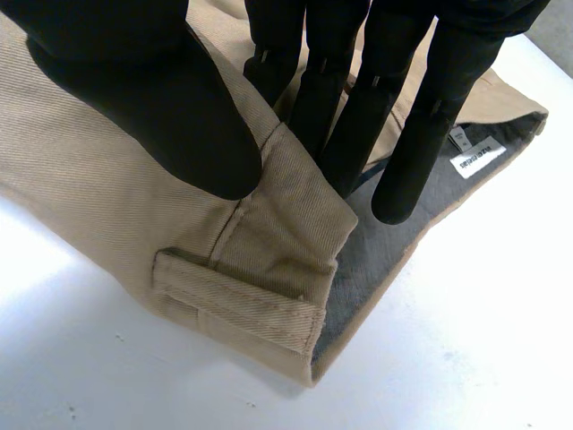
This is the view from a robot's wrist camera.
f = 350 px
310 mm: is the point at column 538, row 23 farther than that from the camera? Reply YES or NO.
YES
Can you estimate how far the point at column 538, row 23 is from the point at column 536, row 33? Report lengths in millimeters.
14 mm
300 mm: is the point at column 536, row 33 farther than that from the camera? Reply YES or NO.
YES
